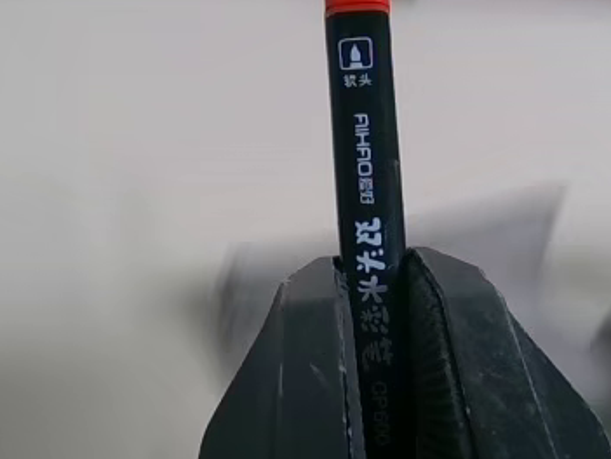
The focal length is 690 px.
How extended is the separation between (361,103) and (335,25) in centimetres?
1.4

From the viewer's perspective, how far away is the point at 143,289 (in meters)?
0.255

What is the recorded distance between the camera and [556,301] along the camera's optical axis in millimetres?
300

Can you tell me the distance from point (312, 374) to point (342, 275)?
0.026 m

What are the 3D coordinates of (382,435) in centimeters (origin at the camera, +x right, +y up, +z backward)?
(0.9, -2.6, -8.6)

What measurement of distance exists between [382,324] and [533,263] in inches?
9.58

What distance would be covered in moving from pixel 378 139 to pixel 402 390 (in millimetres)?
35

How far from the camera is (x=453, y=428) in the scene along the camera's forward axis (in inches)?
2.51

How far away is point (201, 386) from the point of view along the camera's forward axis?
9.06 inches

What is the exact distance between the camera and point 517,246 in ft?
1.053

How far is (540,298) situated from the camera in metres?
0.299

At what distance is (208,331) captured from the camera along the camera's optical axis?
0.247 meters

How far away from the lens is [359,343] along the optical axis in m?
0.090

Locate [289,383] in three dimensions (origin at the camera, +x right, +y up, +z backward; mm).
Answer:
(-2, -15, -69)

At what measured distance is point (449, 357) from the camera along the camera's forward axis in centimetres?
7.1

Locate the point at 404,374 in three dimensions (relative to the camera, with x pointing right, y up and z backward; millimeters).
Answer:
(13, -19, -88)

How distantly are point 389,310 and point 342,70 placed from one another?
0.037 m
